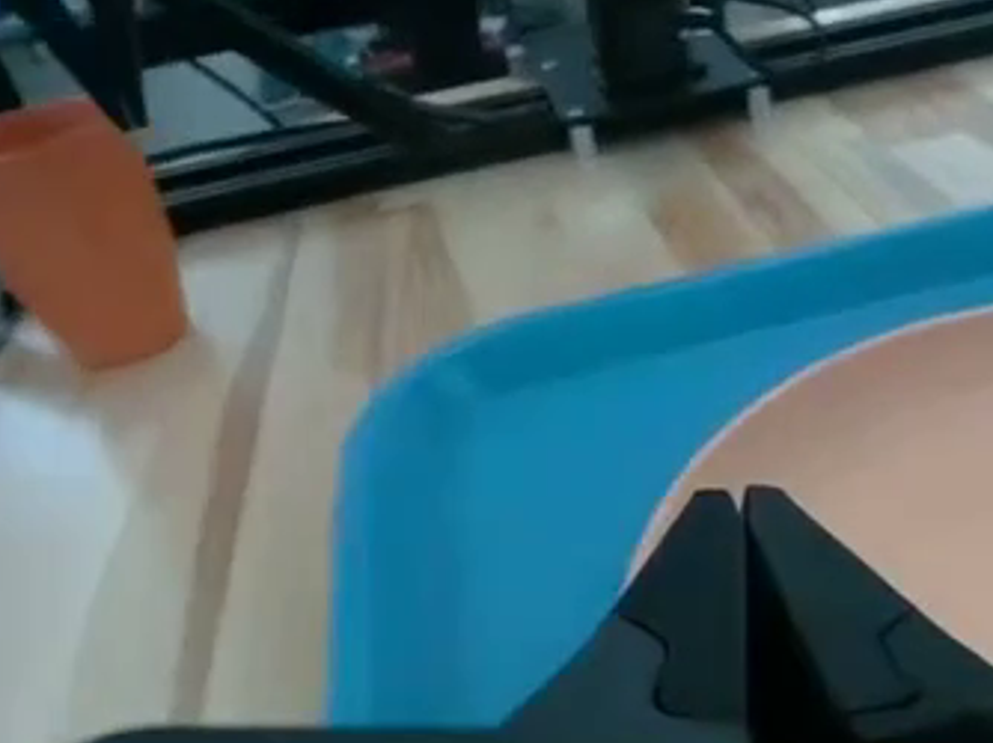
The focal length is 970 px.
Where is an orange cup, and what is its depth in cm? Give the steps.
Pixel: (46, 176)
Endpoints: (7, 113), (157, 353)
Apparent size = sqrt((157 - 7)**2 + (353 - 113)**2) = 283 px
True size ~ 11.9 cm
Distance = focal length * true size / apparent size = 970 * 11.9 / 283 = 40.8 cm
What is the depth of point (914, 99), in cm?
55.2
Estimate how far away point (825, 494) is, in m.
0.264
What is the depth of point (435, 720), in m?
0.236
